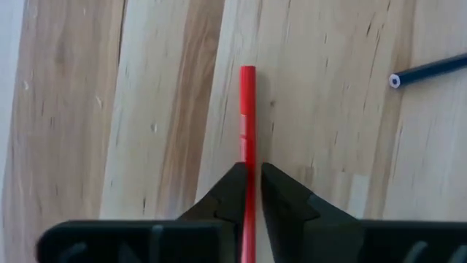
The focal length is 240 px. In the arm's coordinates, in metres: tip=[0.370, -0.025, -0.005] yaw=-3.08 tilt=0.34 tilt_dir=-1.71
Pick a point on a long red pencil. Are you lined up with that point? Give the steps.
Long red pencil: at (249, 124)
Spot straight below the gripper: (255, 173)
Offset right in the picture: about -0.004 m
Offset up in the picture: about 0.023 m
Picture right, in the arm's axes = (cos(yaw), sin(yaw)) = (cos(-3.08), sin(-3.08)) = (-0.998, -0.062)
Picture up, in the arm's axes = (-sin(yaw), cos(yaw)) = (0.062, -0.998)
Move = offset right * picture right + offset up * picture up = -0.004 * (-0.998, -0.062) + 0.023 * (0.062, -0.998) = (0.005, -0.023) m
Target = tip + move = (0.370, -0.025) + (0.005, -0.023) = (0.375, -0.048) m
Distance to move = sqrt(0.005^2 + (-0.023)^2) = 0.024 m
Lined up (within 0.02 m)? 0.024 >= 0.02, so no
